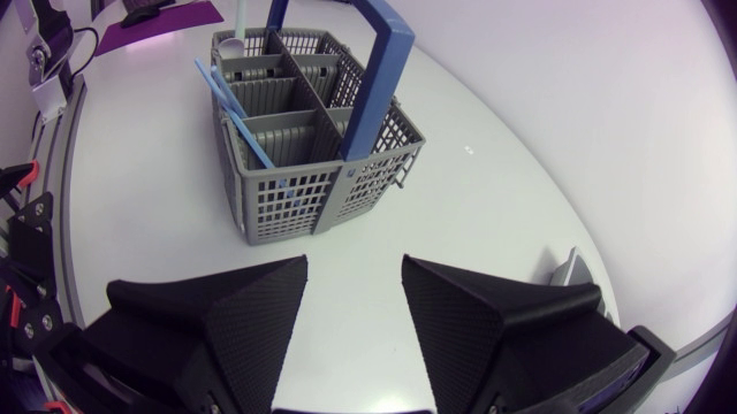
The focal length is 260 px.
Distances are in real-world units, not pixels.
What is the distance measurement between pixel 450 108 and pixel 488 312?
55.8cm

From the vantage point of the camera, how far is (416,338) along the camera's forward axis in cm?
23.0

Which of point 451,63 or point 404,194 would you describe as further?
point 451,63

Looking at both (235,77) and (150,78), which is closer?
(235,77)

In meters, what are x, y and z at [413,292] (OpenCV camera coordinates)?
(0.024, 0.042, 0.105)

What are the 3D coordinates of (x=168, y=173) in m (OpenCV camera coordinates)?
(-0.214, -0.023, 0.240)

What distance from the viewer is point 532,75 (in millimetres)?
510

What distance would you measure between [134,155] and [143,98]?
12.5 cm

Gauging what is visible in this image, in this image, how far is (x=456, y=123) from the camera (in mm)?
502

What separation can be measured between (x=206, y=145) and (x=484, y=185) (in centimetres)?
42.4

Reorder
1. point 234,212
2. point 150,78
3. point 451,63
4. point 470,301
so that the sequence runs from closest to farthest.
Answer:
point 470,301 → point 234,212 → point 150,78 → point 451,63

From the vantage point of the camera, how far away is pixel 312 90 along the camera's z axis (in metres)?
0.20

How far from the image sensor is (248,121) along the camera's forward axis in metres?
0.17

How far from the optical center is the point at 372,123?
150 mm

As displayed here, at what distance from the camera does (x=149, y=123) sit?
10.40 inches

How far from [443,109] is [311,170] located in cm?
44.8

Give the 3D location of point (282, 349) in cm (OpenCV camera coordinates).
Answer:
(-3.1, 6.4, 9.0)

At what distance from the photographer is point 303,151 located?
219mm

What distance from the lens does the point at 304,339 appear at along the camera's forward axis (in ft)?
0.66

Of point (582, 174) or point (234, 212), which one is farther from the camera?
point (582, 174)

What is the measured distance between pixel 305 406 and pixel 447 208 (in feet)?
0.97

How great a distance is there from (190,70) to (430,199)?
1.457 ft

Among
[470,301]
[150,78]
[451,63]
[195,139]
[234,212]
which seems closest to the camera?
[470,301]
